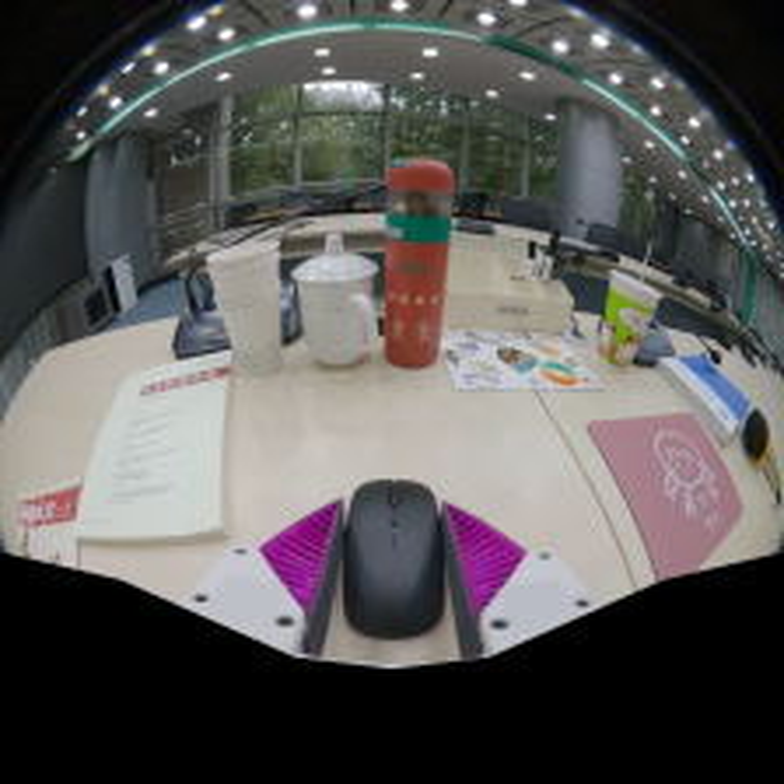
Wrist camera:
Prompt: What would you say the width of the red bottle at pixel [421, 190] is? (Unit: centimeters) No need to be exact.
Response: about 6 cm

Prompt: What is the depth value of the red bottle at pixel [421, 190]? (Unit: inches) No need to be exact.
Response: about 9 in

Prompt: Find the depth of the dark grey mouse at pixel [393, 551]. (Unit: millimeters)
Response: about 132 mm

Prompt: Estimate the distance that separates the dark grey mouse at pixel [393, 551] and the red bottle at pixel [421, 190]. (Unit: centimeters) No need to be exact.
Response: about 28 cm

